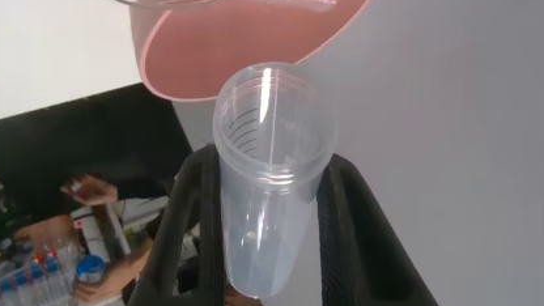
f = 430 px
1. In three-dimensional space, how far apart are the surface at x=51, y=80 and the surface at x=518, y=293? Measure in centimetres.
38.9
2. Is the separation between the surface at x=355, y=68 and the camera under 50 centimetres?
yes
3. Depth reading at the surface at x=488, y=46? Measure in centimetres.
28.9
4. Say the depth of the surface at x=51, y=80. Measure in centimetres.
32.2
